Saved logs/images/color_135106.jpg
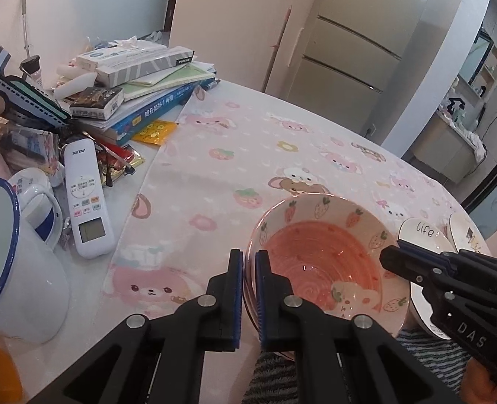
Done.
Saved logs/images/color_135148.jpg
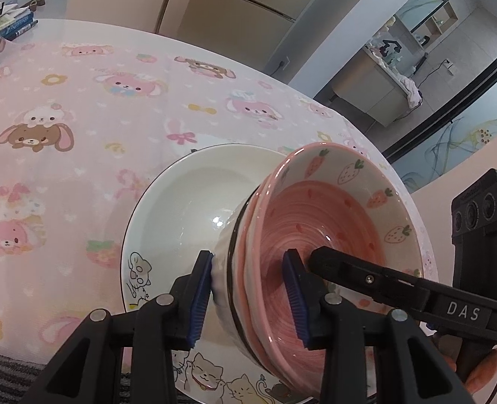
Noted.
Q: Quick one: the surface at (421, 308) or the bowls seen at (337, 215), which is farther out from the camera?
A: the bowls seen at (337, 215)
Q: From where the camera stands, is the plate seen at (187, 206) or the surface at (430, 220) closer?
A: the plate seen at (187, 206)
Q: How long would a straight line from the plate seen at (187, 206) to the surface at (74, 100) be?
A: approx. 0.180m
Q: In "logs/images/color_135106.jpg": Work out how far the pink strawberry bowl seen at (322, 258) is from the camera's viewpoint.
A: approx. 0.172m
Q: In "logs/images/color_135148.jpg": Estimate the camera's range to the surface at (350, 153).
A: approx. 0.113m
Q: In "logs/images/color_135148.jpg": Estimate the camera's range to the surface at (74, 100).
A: approx. 0.173m
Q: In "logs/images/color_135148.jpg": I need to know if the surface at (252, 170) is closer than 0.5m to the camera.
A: yep
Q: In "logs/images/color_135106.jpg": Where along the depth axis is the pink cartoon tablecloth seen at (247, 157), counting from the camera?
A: approx. 0.312m
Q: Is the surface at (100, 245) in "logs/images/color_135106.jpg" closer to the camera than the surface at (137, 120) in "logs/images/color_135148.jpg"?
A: yep
